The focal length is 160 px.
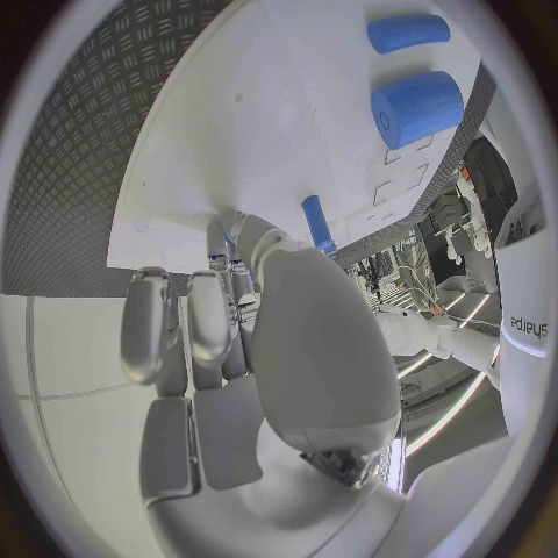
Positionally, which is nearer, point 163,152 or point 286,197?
point 163,152

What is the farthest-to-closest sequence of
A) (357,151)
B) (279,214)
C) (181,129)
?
(279,214) > (357,151) > (181,129)

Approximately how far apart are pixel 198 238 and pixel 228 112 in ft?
0.389

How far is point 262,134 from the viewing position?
8.0cm

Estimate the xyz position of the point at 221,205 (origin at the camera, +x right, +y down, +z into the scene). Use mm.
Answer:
(-45, -50, 124)

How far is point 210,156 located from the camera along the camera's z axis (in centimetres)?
8.2

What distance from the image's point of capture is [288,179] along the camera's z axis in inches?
4.72

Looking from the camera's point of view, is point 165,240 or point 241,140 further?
point 165,240

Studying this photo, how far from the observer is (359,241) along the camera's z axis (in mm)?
360

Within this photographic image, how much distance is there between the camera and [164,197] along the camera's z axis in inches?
3.65

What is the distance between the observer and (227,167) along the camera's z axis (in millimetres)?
94

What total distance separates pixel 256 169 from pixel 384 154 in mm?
111

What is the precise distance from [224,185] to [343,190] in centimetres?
12.2

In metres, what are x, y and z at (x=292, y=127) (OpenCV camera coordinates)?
(0.011, -0.075, 0.079)

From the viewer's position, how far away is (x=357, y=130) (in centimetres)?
8.6

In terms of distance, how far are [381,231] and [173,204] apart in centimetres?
44.1

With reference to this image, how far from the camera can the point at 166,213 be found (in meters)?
0.108

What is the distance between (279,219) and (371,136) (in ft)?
0.371

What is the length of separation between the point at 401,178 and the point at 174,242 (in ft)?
0.822

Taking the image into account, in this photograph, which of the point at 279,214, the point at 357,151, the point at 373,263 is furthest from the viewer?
the point at 373,263

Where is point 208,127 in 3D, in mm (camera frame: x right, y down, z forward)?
(-36, -66, 66)

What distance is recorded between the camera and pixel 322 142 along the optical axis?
94 mm

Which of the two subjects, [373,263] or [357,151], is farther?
[373,263]
